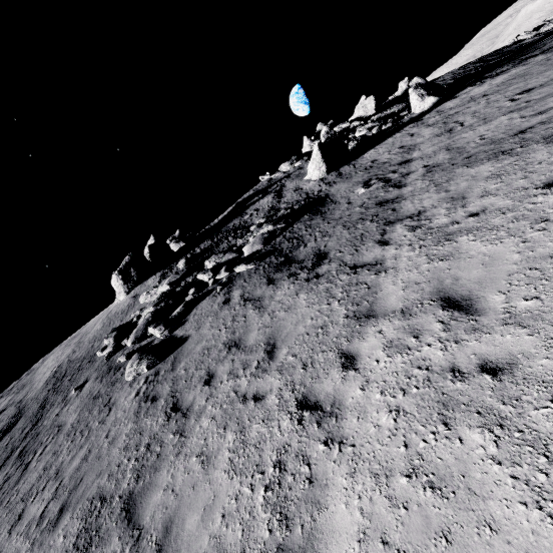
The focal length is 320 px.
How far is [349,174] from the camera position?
17932mm

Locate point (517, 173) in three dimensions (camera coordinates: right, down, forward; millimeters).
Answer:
(5090, -2192, 6929)

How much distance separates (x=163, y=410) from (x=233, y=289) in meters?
5.33

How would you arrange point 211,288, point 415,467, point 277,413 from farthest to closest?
1. point 211,288
2. point 277,413
3. point 415,467

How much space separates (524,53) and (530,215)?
957 inches

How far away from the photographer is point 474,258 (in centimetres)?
562

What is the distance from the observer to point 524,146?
7810mm

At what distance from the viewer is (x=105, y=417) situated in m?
9.87

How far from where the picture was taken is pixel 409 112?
80.4 feet

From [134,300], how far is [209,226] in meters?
9.63

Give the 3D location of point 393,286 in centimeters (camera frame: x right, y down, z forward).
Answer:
(237, 18, 669)

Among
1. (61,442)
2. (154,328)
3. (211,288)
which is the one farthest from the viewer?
(211,288)

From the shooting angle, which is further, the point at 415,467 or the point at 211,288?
the point at 211,288

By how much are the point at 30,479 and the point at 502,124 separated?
17969 mm

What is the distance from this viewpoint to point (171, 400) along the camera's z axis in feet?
27.8

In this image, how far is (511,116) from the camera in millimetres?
10318

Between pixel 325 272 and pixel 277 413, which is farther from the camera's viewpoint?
pixel 325 272

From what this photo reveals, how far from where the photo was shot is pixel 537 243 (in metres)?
4.90

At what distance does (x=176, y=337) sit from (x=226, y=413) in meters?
6.00

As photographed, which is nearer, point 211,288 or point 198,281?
point 211,288

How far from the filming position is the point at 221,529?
4540mm

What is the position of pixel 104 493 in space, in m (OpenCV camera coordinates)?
(-3.68, 4.61, 6.90)

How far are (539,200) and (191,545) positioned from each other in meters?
7.75
